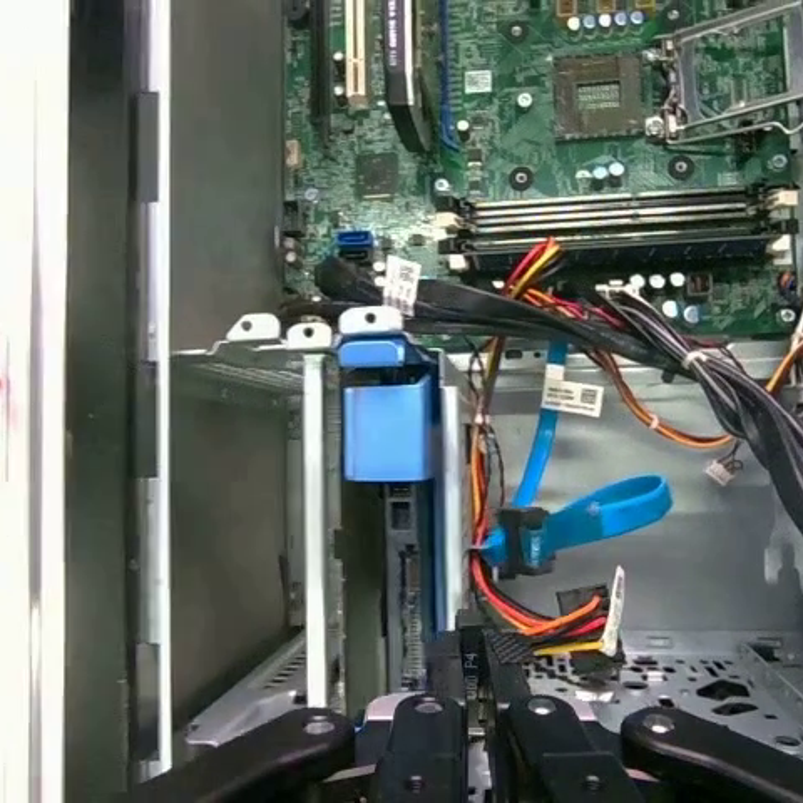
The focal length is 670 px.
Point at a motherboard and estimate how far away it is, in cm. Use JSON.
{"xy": [462, 132], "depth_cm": 31.9}
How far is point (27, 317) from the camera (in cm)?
37.6
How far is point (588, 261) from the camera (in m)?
0.298
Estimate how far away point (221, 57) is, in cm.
25.4
